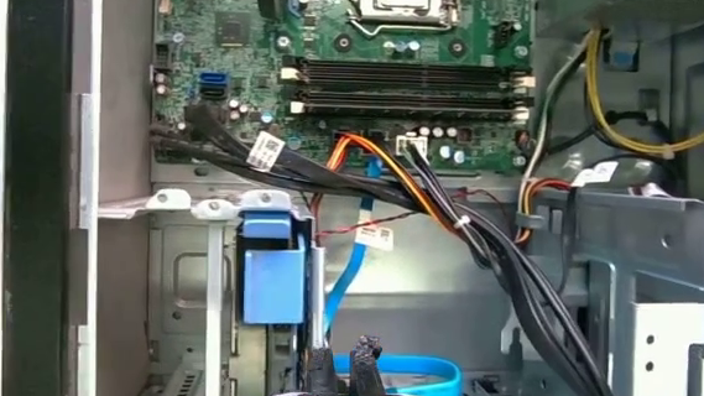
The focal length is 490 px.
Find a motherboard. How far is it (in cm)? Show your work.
Position in the image: (330, 5)
Edge pixels: (156, 24), (531, 24)
Apparent size = 531 - 156 = 375 px
Actual size: about 24.4 cm
Depth = focal length * actual size / apparent size = 490 * 24.4 / 375 = 31.9 cm
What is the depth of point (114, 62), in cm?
24.5
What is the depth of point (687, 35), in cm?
32.8
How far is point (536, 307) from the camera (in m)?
0.227
